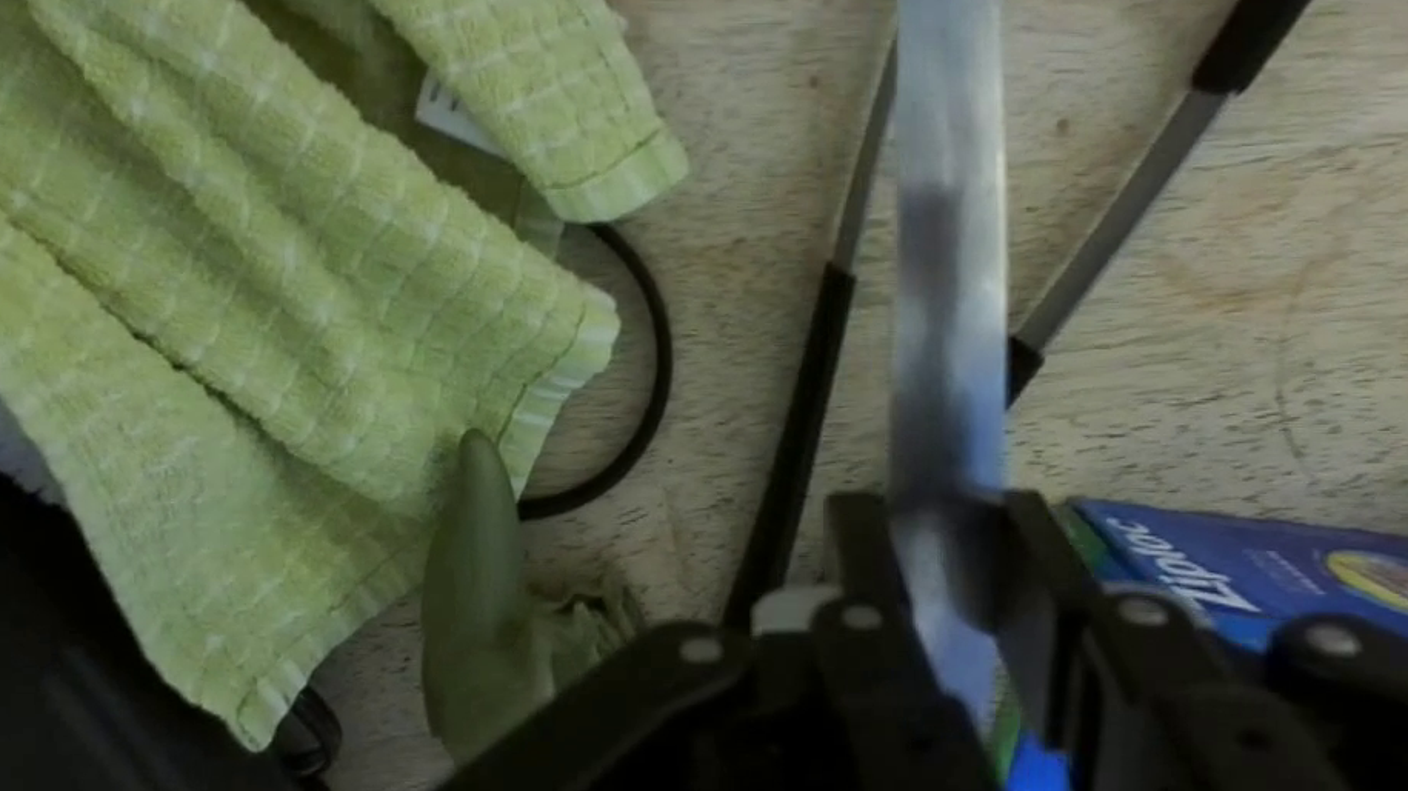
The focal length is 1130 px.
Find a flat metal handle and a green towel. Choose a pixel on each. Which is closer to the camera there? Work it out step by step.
Flat metal handle: at (951, 186), depth ≈ 15.8 cm
Green towel: at (250, 267), depth ≈ 23.5 cm
Compare the depths: 15.8 < 23.5
Answer: flat metal handle
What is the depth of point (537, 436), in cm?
28.9
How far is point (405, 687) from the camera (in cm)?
32.0
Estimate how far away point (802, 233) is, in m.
0.288
